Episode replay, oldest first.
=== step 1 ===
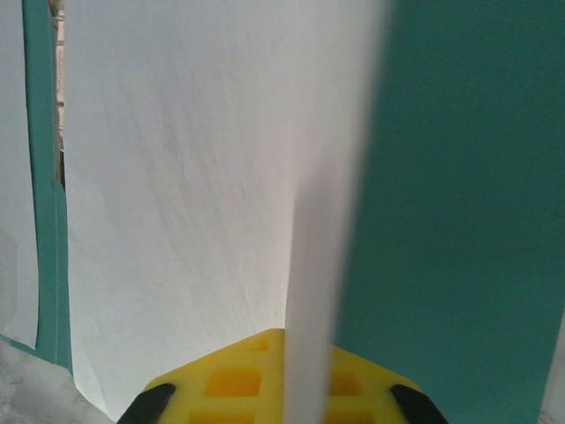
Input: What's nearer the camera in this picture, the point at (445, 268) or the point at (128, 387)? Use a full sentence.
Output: Looking at the point at (445, 268) and the point at (128, 387), what sits nearer the lens is the point at (445, 268).
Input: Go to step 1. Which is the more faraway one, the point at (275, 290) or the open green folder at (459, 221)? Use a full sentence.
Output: From the camera's viewpoint, the farther of the point at (275, 290) and the open green folder at (459, 221) is the point at (275, 290).
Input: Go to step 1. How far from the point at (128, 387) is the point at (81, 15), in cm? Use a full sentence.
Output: distance from the point at (81, 15) to the point at (128, 387) is roughly 20.1 cm
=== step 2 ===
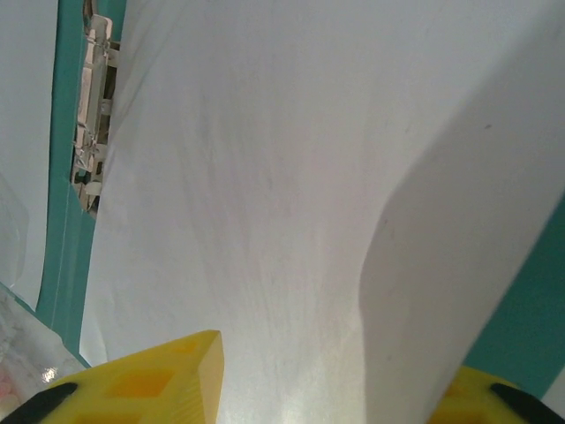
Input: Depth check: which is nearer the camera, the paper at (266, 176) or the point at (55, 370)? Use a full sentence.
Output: Comparing the paper at (266, 176) and the point at (55, 370), the smaller distance from the camera belongs to the paper at (266, 176).
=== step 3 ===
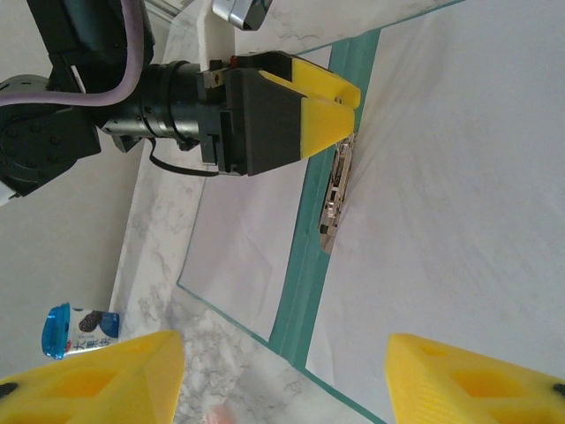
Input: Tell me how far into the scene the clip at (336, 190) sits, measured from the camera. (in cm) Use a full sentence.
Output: The clip at (336, 190) has a depth from the camera of 29.7 cm.
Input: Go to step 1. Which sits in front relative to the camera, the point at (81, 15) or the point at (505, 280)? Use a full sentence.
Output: Out of the point at (81, 15) and the point at (505, 280), closest to the camera is the point at (505, 280).
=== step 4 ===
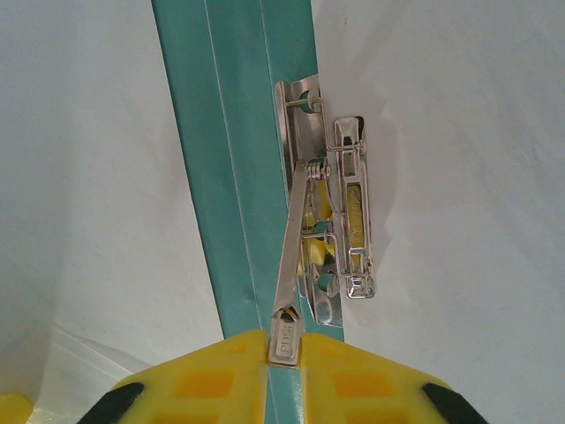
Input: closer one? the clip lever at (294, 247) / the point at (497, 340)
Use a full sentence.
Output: Of the clip lever at (294, 247) and the point at (497, 340), the lower depth value goes to the clip lever at (294, 247).
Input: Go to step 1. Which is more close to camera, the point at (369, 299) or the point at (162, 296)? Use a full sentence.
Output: From the camera's viewpoint, the closer of the point at (369, 299) and the point at (162, 296) is the point at (369, 299).
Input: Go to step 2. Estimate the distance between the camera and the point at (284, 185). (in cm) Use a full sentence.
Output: The picture puts the point at (284, 185) at a depth of 14.3 cm.
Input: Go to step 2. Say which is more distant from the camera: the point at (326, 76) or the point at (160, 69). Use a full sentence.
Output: Depth comparison of the point at (326, 76) and the point at (160, 69): the farther is the point at (160, 69).
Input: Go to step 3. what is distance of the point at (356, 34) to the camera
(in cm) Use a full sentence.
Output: The point at (356, 34) sits 32.3 cm from the camera.
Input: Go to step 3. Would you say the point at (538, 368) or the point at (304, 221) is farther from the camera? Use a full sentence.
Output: From the camera's viewpoint, the farther of the point at (538, 368) and the point at (304, 221) is the point at (304, 221).
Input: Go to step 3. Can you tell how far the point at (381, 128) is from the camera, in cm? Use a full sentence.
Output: Looking through the camera, the point at (381, 128) is about 28.2 cm away.
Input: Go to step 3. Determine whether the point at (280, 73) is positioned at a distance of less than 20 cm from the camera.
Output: No
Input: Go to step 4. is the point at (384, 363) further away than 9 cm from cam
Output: No
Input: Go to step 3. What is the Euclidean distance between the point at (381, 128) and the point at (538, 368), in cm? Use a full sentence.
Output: The direct distance between the point at (381, 128) and the point at (538, 368) works out to 18.9 cm.
